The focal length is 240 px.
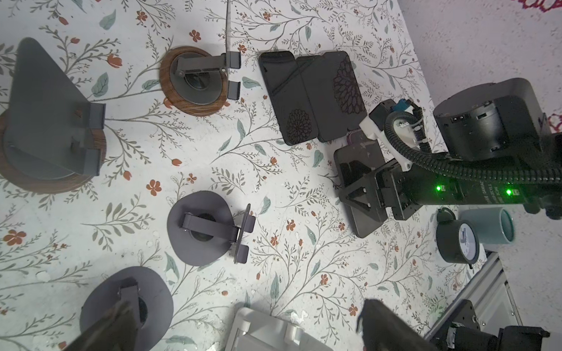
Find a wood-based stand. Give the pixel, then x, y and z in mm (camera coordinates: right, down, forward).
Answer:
(194, 83), at (-115, -113, 305)

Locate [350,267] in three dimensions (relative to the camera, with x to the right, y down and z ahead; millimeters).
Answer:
(112, 144, 415)

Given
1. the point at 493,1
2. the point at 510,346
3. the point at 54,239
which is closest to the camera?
the point at 54,239

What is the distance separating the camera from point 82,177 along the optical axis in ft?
0.73

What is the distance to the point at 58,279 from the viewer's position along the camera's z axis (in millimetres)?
205

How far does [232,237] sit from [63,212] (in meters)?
0.18

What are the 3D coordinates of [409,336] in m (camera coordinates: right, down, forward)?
(0.036, 0.043, 0.074)

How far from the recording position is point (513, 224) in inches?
24.13

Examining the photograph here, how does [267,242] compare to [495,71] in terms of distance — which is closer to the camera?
[267,242]

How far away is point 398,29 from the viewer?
2.176ft

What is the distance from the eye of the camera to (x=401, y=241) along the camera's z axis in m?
0.50

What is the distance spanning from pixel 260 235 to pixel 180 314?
13.2 centimetres

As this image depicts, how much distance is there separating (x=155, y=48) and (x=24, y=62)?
0.20 m

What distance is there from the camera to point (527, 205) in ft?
0.88

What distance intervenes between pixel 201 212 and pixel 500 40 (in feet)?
2.47

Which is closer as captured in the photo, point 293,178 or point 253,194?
point 253,194

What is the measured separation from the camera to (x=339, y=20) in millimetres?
529

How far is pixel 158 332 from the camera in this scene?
0.798 feet
